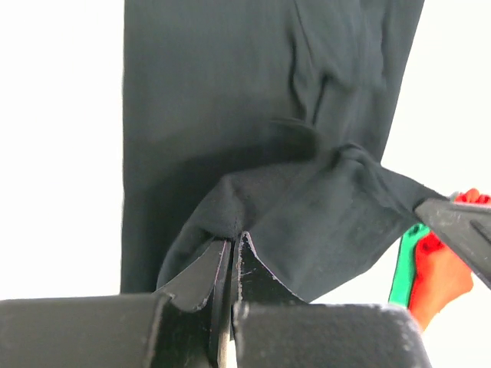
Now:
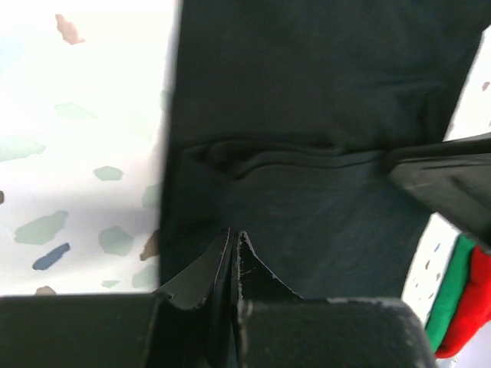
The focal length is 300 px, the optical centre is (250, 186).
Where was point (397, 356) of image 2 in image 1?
on the gripper
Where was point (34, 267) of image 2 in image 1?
out of view
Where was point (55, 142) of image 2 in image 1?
out of view
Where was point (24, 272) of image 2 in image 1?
out of view
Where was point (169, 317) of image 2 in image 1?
on the gripper
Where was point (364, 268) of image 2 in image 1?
hidden
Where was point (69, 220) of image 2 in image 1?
out of view
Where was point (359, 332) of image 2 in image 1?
on the gripper
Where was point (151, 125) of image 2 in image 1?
out of view
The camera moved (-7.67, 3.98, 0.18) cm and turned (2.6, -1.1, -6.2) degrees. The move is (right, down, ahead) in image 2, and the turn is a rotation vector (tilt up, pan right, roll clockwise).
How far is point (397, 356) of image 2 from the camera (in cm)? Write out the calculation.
In image 1: it moves with the camera, so can't triangulate
Depth by eye ≈ 3.0 cm
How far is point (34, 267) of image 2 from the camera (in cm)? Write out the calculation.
In image 1: out of view, so can't triangulate
Depth by eye ≈ 12.8 cm
